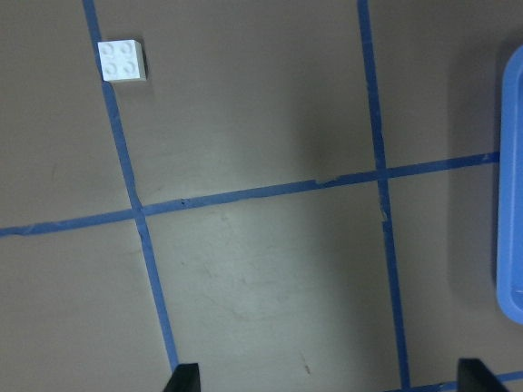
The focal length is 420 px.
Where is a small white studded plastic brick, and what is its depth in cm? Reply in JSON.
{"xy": [122, 56], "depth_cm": 36.8}
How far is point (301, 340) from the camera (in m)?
0.445
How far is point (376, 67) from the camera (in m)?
0.389
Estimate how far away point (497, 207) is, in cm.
41.8
